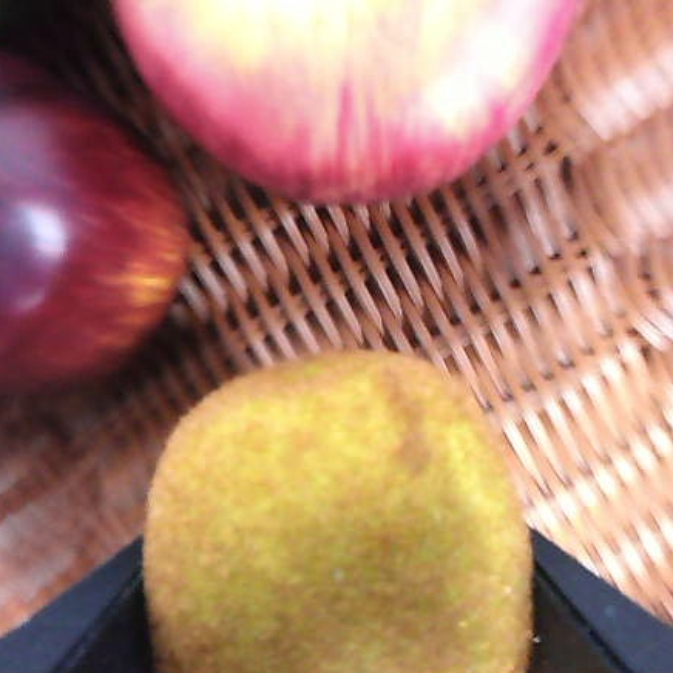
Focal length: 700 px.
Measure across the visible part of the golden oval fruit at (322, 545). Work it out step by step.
Actual size ≈ 5.1 cm
Edge pixels: (144, 545), (530, 545)
Size in pixels = 530 - 144 = 386 px
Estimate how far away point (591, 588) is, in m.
0.10
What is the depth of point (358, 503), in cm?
8.5
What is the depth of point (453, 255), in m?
0.16
